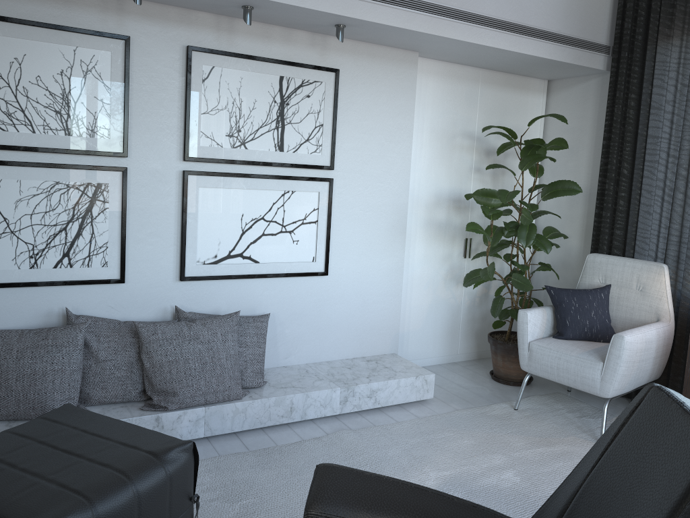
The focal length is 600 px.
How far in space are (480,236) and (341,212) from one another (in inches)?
44.0

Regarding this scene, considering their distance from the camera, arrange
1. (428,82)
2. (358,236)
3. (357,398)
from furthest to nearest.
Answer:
(428,82) → (358,236) → (357,398)

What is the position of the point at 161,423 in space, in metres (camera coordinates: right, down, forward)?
(-0.76, 0.79, 2.49)

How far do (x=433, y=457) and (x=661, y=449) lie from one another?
1639 millimetres

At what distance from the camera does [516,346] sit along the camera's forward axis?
346 cm

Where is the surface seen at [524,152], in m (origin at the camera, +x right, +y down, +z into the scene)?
(1.02, -0.47, 3.38)

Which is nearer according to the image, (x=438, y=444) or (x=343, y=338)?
(x=438, y=444)

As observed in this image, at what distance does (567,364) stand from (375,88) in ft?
5.67

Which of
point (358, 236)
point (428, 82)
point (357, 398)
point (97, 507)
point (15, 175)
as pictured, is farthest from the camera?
point (428, 82)

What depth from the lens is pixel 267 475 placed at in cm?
232

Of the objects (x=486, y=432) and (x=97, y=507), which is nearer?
(x=97, y=507)

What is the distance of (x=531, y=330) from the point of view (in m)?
3.10

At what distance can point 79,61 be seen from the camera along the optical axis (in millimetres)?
2504

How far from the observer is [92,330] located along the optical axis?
8.40 feet

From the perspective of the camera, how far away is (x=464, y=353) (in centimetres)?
394

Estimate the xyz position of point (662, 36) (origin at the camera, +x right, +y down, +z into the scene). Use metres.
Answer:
(1.70, -1.06, 3.20)

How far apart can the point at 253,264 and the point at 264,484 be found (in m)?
1.10

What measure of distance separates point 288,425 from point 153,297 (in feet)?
2.85

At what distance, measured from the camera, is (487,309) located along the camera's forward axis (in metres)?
3.99

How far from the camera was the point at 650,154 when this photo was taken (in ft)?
10.7

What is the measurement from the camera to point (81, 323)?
8.12ft

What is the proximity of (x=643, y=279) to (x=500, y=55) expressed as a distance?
1.43 meters
